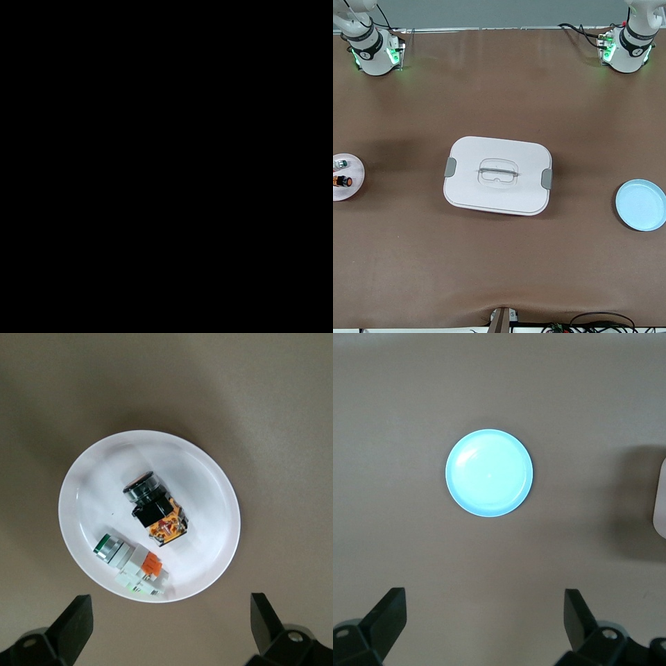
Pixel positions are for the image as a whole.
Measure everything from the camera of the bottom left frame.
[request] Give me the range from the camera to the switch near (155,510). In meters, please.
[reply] 0.251 m
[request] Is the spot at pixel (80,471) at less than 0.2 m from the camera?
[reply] No
